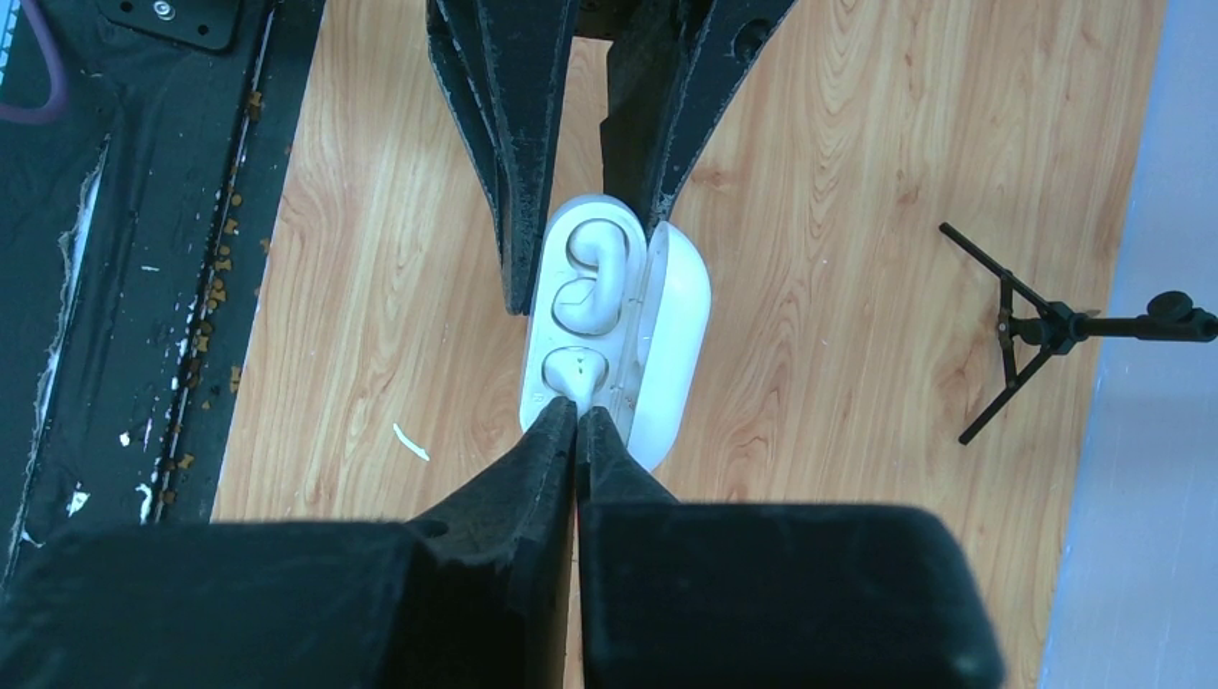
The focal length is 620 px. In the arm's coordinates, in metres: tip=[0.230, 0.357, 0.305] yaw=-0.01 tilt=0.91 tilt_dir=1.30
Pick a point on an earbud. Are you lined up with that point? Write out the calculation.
Earbud: at (589, 297)
Spot straight below the gripper: (468, 364)
Gap right in the image ≈ 0.001 m
Gap up in the image ≈ 0.028 m
Image right, in the arm's axes = (cos(yaw), sin(yaw)) = (cos(-0.01), sin(-0.01)) = (1.000, -0.010)
Image up, in the arm's axes = (-sin(yaw), cos(yaw)) = (0.010, 1.000)
Move = gap right · image right + gap up · image up = 0.001 · (1.000, -0.010) + 0.028 · (0.010, 1.000) = (0.001, 0.028) m
New position = tip + move = (0.230, 0.357) + (0.001, 0.028) = (0.231, 0.385) m
Length of the move = √(0.001² + 0.028²) = 0.028 m
Lined up (within 0.02 m)? 0.028 ≥ 0.02, so no
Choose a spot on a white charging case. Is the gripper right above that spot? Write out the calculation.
White charging case: at (648, 348)
Spot straight below the gripper: (468, 364)
Gap right in the image ≈ 0.010 m
Gap up in the image ≈ 0.016 m
Image right, in the arm's axes = (cos(yaw), sin(yaw)) = (cos(-0.01), sin(-0.01)) = (1.000, -0.010)
Image up, in the arm's axes = (-sin(yaw), cos(yaw)) = (0.010, 1.000)
Move = gap right · image right + gap up · image up = 0.010 · (1.000, -0.010) + 0.016 · (0.010, 1.000) = (0.010, 0.016) m
New position = tip + move = (0.230, 0.357) + (0.010, 0.016) = (0.240, 0.373) m
Length of the move = √(0.010² + 0.016²) = 0.019 m
Lined up (within 0.02 m)? 0.019 < 0.02, so yes
